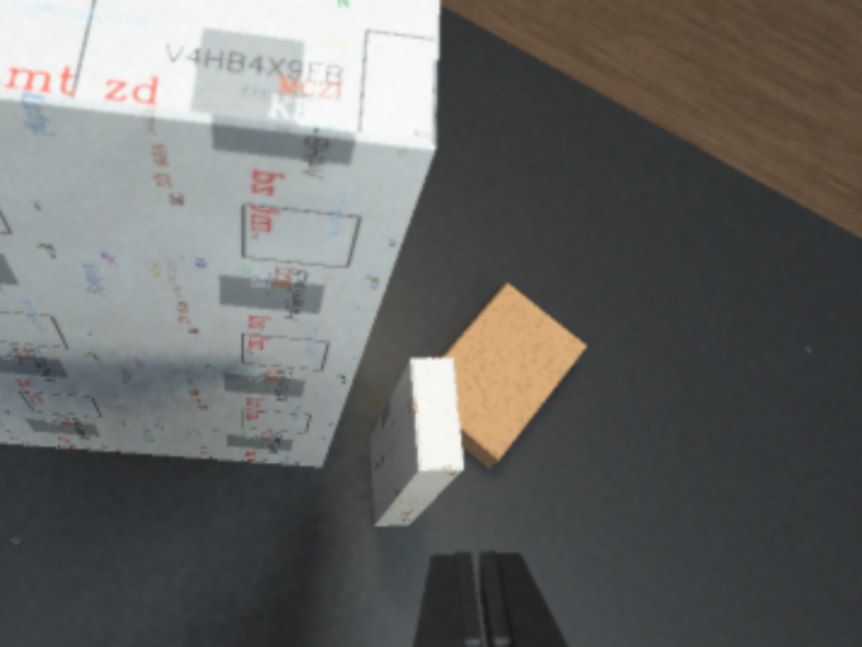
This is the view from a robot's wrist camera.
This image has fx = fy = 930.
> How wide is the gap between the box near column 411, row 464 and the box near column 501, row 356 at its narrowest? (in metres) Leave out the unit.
0.011
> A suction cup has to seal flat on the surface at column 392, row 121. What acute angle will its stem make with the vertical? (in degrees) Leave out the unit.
0
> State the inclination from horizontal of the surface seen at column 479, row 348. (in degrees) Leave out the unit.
0
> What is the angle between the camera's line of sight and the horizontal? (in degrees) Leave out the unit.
66
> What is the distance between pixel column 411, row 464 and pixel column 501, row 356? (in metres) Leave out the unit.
0.084
